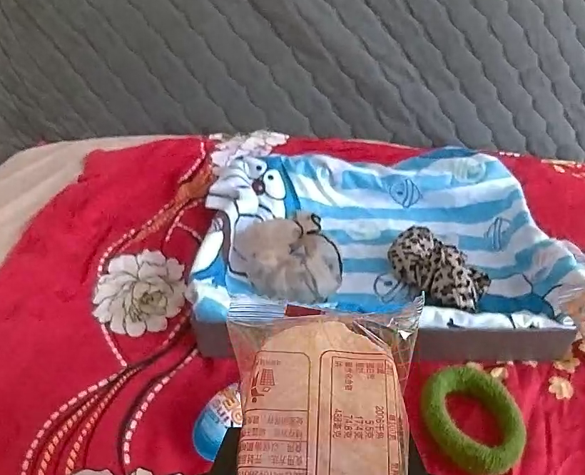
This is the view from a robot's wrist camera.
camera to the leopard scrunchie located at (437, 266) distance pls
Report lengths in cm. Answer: 33.9 cm
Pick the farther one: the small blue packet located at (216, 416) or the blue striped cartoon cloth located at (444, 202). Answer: the blue striped cartoon cloth
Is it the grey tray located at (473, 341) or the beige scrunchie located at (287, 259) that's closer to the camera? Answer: the grey tray
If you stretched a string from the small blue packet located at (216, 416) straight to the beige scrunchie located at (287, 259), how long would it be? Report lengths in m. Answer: 0.153 m
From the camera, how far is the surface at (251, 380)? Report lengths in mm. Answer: 99 mm
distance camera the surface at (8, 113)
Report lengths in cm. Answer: 66.0 cm
